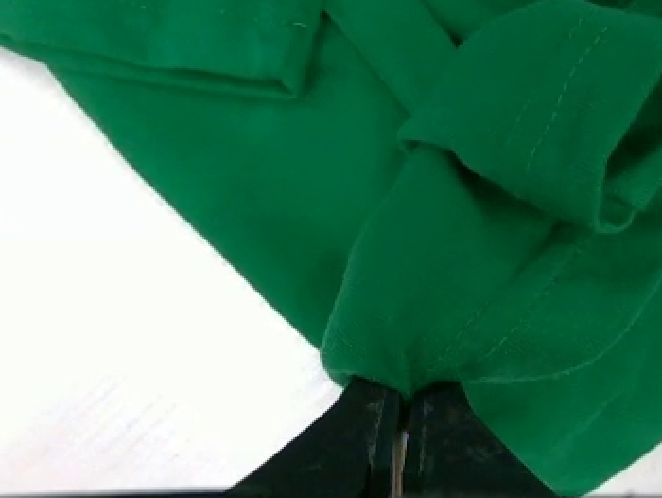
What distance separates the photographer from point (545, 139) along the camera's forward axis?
0.119 m

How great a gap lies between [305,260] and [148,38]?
2.93 inches

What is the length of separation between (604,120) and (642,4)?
4.5cm

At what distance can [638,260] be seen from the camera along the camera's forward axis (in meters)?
0.127

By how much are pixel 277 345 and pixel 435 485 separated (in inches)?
6.63

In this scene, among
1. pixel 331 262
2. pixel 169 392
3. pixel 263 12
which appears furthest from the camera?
pixel 169 392

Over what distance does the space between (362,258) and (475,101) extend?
0.035 meters

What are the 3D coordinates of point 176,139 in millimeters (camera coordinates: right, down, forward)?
(-44, -32, 227)

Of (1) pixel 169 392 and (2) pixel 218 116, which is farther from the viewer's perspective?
(1) pixel 169 392

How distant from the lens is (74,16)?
21.0 centimetres

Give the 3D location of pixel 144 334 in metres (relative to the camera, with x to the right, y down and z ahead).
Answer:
(-0.059, 0.028, 0.251)

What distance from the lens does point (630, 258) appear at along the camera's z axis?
126mm

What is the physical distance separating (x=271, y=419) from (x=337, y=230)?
70 millimetres

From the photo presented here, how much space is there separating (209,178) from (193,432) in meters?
0.086

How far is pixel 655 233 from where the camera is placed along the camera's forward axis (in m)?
0.128

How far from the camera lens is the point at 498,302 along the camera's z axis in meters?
0.122

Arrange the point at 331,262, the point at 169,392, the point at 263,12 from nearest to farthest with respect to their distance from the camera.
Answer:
the point at 263,12 → the point at 331,262 → the point at 169,392

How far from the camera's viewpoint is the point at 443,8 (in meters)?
0.210

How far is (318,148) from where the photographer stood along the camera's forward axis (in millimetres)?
222

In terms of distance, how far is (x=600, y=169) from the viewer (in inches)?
4.38

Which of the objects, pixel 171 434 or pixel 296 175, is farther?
pixel 171 434

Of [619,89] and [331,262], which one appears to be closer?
[619,89]

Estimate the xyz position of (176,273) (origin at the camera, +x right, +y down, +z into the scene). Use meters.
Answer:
(-0.048, 0.008, 0.246)
